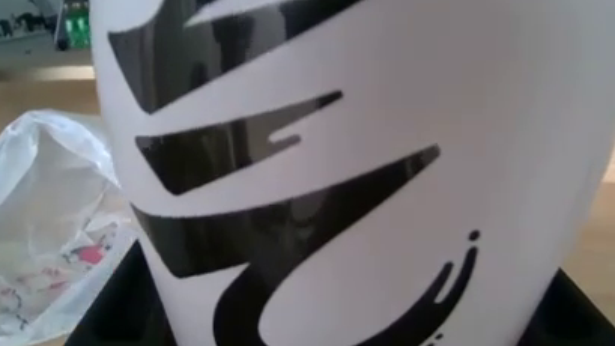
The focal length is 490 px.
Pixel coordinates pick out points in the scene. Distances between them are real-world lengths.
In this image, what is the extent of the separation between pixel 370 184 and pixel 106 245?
1.827 ft

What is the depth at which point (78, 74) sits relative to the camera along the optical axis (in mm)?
662

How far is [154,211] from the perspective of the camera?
66mm

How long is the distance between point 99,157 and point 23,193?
0.117 meters

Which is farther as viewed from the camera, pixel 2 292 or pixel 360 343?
pixel 2 292

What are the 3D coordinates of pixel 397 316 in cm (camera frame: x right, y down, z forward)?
(1.2, 1.9, 6.3)

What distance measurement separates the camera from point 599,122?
2.37 inches

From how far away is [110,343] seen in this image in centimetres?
7.4

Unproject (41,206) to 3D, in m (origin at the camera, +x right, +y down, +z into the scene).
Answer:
(-0.337, 0.043, 0.608)

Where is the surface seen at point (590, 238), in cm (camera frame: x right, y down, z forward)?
(27.4, 6.4, 48.4)

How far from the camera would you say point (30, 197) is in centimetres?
59.9

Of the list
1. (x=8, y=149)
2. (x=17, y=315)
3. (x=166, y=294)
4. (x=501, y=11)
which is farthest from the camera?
(x=8, y=149)

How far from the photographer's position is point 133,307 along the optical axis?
84 mm

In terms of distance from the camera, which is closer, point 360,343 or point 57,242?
point 360,343

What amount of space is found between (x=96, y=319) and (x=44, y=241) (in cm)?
58.1

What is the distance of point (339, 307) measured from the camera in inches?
2.45

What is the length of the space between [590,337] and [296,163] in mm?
59

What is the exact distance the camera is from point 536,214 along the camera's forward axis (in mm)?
62

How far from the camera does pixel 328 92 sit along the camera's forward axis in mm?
52

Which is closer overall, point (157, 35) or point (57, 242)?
point (157, 35)

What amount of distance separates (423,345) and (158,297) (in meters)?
0.046

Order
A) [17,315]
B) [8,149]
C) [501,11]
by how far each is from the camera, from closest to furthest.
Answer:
[501,11] < [17,315] < [8,149]
